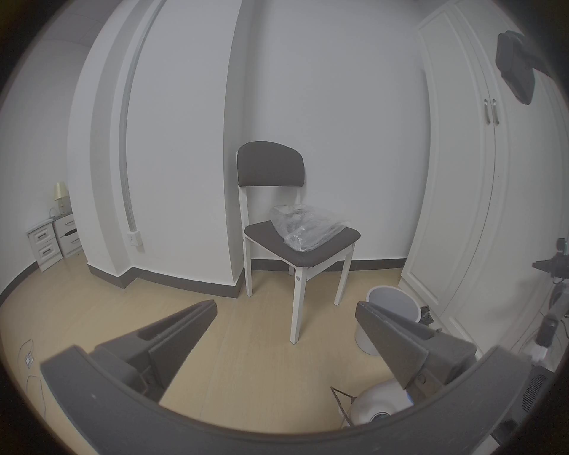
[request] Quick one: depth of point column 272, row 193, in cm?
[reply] 89.2
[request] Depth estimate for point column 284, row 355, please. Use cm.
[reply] 50.7
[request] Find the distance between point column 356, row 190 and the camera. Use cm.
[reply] 88.3
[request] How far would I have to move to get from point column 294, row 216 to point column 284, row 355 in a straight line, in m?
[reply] 0.567
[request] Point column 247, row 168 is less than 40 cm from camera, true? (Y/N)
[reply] N
